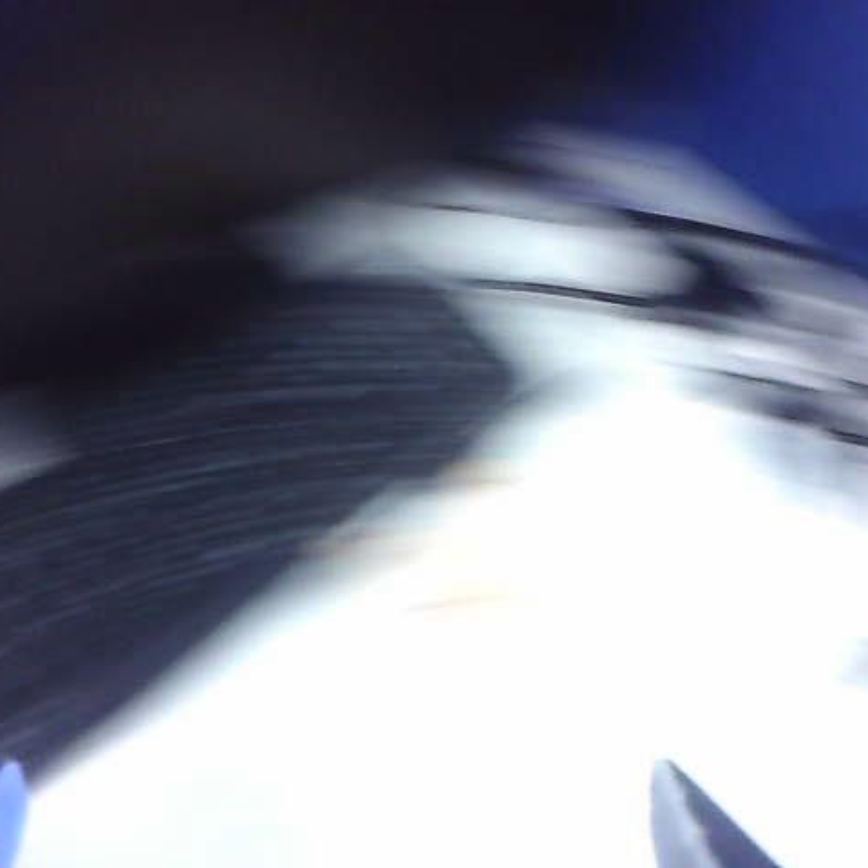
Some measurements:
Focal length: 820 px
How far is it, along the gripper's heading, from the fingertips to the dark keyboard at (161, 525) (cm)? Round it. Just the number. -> 27
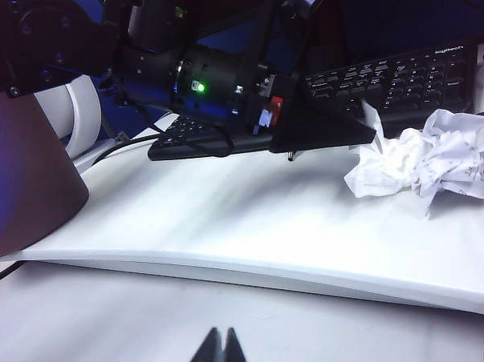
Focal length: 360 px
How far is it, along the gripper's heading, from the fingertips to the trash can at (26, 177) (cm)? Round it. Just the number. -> 31
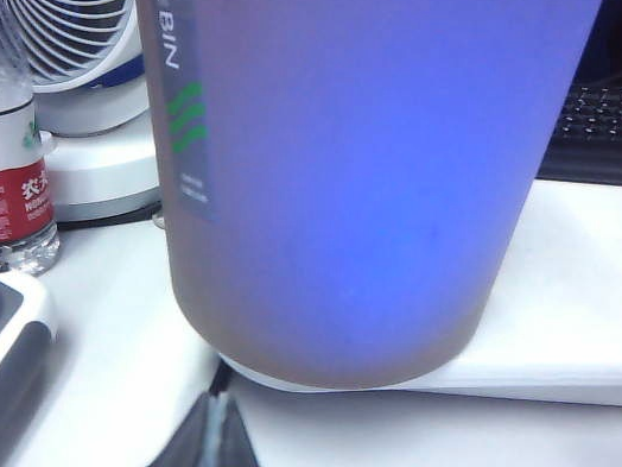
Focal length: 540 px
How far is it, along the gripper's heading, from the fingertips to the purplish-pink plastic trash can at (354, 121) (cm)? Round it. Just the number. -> 9
